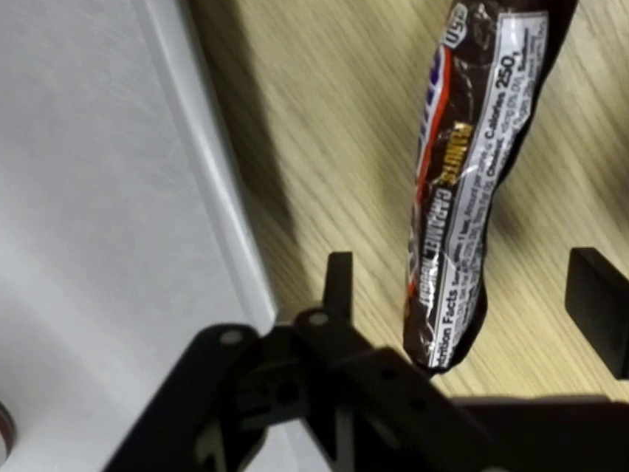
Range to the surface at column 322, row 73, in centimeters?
Estimated at 16.7 cm.

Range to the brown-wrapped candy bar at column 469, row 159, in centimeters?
Estimated at 14.6 cm.

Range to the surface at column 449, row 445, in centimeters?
Estimated at 7.4 cm.

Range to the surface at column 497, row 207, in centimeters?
Estimated at 18.0 cm.

